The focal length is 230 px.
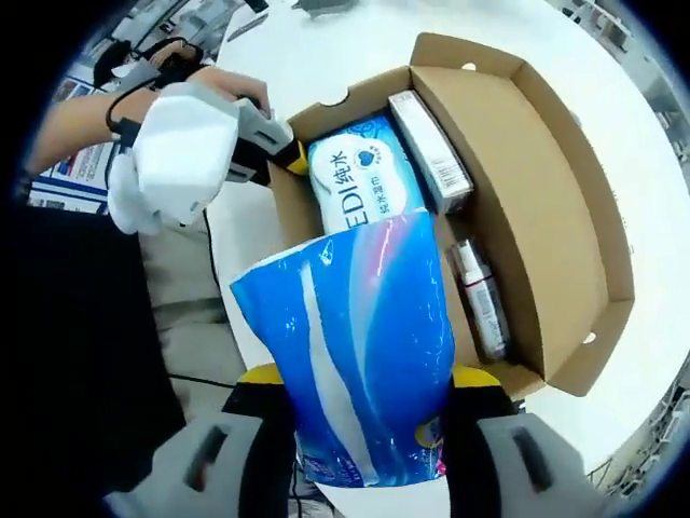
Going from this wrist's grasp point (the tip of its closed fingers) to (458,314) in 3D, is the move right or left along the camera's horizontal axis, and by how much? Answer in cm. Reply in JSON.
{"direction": "right", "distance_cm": 8.6}

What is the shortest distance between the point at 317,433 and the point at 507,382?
0.498ft

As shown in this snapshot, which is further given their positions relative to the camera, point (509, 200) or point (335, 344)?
point (509, 200)

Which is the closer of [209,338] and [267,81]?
[209,338]

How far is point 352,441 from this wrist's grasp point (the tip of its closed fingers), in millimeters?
62

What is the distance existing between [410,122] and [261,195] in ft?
0.695

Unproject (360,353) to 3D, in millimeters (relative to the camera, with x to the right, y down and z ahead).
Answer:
(-1, 30, 71)

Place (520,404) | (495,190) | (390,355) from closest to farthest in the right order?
1. (390,355)
2. (495,190)
3. (520,404)

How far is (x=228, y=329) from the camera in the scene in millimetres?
287

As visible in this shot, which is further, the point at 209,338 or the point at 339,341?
the point at 209,338

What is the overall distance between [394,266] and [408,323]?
20 mm

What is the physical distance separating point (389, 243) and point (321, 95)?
1.035 ft

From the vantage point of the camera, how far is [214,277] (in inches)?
11.44

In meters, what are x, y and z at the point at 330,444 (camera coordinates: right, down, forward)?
(-0.013, 0.074, 0.071)

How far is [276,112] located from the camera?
283mm

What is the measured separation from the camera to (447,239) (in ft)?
0.720

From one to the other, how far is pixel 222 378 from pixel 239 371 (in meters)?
0.032

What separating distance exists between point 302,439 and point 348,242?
8.6cm

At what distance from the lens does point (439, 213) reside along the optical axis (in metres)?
0.213

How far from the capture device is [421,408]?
0.071 m

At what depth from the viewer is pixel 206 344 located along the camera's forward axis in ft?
0.792

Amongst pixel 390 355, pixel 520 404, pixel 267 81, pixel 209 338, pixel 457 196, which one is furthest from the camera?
pixel 267 81

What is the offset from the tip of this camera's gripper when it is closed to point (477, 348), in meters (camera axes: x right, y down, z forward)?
(0.109, 0.034, 0.079)

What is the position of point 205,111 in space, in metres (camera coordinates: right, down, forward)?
(-0.090, -0.086, 0.083)

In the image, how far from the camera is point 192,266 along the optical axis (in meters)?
0.269

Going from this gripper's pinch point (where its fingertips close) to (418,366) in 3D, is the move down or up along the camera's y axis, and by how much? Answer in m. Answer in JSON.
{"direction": "up", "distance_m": 0.019}

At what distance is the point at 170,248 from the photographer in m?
0.243
